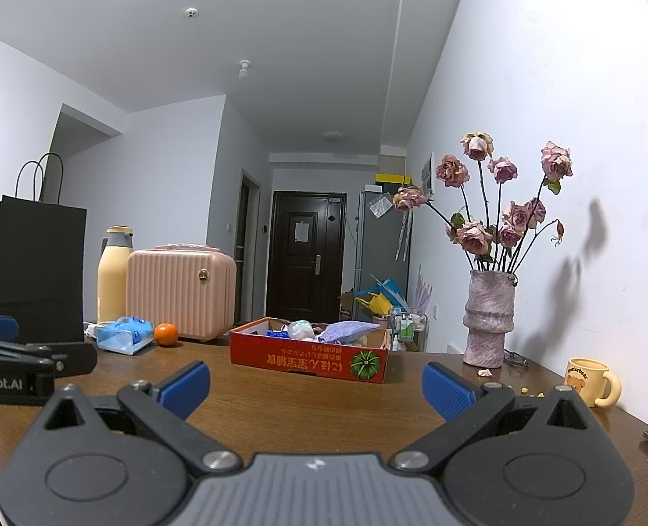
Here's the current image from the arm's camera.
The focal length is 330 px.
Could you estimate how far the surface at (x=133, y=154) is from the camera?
3.15 m

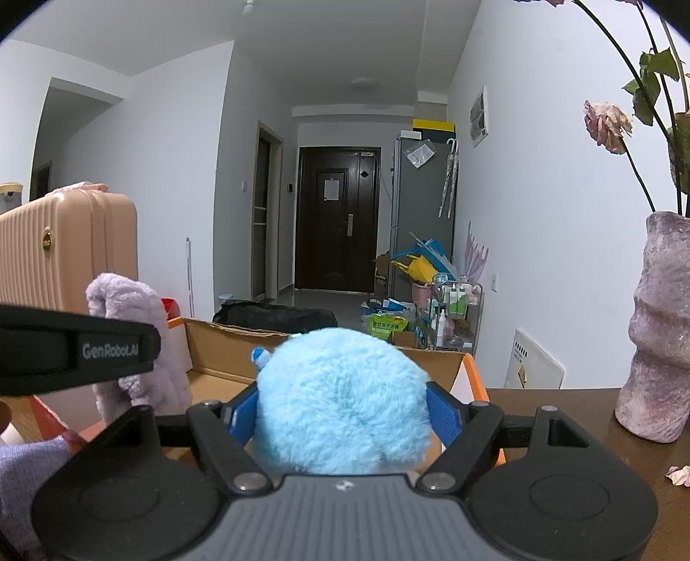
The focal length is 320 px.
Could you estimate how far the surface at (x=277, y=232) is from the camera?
3.86 m

